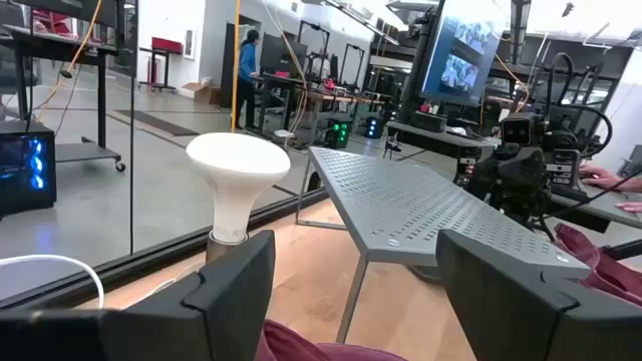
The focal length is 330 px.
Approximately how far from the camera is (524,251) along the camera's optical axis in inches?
12.18

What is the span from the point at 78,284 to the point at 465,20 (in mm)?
1358

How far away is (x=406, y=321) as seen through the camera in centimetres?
39.4

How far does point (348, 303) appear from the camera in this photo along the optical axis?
275 millimetres

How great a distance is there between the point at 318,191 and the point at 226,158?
0.426 meters

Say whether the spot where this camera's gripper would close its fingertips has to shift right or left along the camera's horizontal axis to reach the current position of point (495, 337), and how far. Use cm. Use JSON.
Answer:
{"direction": "right", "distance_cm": 3.0}

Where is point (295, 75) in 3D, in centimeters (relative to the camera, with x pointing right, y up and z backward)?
(-42.5, 162.1, -486.8)

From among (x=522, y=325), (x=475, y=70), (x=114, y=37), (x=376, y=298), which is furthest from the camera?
(x=114, y=37)

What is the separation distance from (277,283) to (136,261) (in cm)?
16.7

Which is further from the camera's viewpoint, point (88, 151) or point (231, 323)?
point (88, 151)

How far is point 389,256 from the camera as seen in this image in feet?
0.816

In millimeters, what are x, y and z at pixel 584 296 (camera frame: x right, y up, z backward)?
(51, -22, -63)

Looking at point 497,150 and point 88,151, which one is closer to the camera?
point 497,150

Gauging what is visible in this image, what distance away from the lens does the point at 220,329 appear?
65 millimetres

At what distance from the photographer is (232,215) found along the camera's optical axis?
32.1 cm

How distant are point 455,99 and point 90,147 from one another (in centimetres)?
284.0

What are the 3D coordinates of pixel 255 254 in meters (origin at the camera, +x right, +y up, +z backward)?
(-0.018, -0.019, -0.085)

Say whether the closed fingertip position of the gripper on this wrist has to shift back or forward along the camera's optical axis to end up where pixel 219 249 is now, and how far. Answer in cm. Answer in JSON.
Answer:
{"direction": "forward", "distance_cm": 22.1}

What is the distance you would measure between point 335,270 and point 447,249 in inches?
15.20

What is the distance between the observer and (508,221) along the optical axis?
380 millimetres

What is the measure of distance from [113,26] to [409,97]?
2.350 metres

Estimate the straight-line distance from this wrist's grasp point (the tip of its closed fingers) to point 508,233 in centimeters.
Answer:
30.1

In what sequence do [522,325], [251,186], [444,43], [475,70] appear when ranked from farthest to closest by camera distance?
[475,70] > [444,43] > [251,186] > [522,325]

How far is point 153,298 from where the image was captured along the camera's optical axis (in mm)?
62

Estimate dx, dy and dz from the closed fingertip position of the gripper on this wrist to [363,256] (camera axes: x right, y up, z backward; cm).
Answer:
(2.1, -3.7, -14.0)

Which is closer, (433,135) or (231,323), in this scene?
(231,323)

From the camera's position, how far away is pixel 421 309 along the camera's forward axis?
0.422 metres
